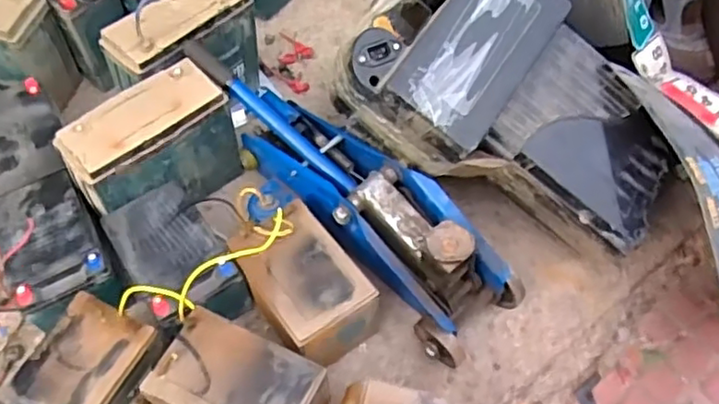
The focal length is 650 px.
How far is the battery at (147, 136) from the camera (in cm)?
76.6
